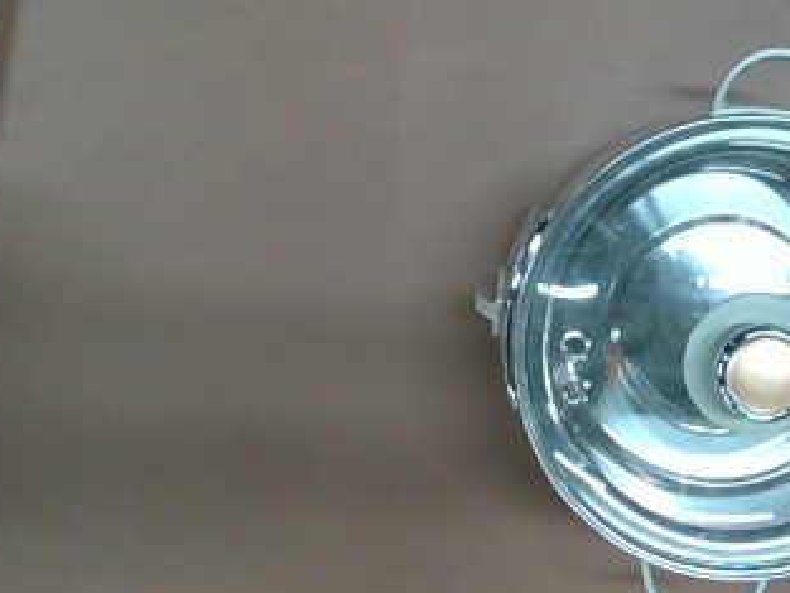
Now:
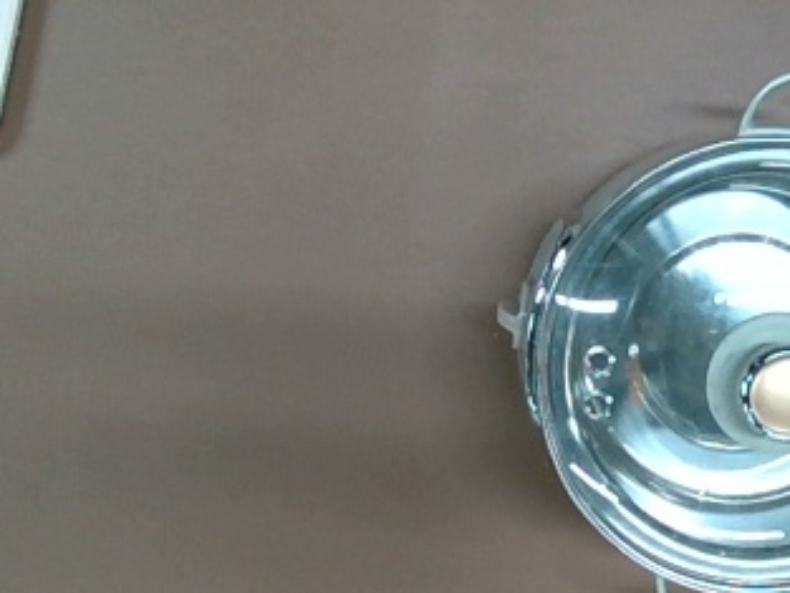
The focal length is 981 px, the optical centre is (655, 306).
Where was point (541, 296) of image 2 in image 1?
[517, 281]
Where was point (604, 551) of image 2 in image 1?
[587, 536]
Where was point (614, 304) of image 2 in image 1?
[593, 288]
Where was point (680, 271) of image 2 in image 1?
[659, 254]
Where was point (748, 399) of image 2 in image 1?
[724, 380]
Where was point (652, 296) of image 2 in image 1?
[632, 280]
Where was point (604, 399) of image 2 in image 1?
[582, 384]
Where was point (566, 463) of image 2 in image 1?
[546, 448]
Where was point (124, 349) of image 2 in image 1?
[106, 346]
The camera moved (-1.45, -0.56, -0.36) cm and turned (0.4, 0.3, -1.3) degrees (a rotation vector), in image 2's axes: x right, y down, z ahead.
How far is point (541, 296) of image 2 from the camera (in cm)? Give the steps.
Same point in image 1: (517, 281)
Lens distortion: small
With the camera's turn undone = (517, 281) rotated by (-0.4, -0.3, 1.3) degrees = (512, 285)
Shift in x = 512 - 541 = -29 px
Pixels from centre = 512 - 655 = -143 px
Depth = (focal length * move right - pixels from centre * move ahead) / shift = (981 * (-1.45) - (-143) * (-0.36)) / (-29) = (-1422.45 - 51.48) / (-29) = -1473.93 / (-29) = 50.8 cm
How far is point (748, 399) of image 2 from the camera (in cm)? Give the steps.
Same point in image 1: (724, 380)
Lens distortion: small
With the camera's turn undone = (724, 380) rotated by (-0.4, -0.3, 1.3) degrees = (717, 388)
Shift in x = 717 - 748 = -31 px
Pixels from centre = 717 - 655 = 62 px
Depth = (focal length * move right - pixels from centre * move ahead) / shift = (981 * (-1.45) - 62 * (-0.36)) / (-31) = (-1422.45 - (-22.32)) / (-31) = -1400.13 / (-31) = 45.2 cm
